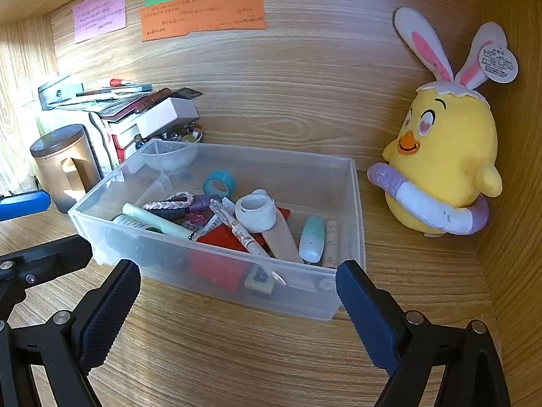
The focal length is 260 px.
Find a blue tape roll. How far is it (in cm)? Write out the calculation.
Pixel: (221, 176)
Edges: (205, 180), (235, 186)
Size in the image = √((235 − 205)² + (186 − 180)²) = 31 px
Real size ≈ 3.8 cm
Distance from the camera = focal length × real size ÷ size in the image = 260 × 3.8 ÷ 31 = 31.9 cm
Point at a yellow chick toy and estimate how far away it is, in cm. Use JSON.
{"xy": [442, 155], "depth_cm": 18.7}
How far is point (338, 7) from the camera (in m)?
0.253
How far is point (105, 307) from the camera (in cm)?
7.1
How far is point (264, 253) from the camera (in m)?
0.216
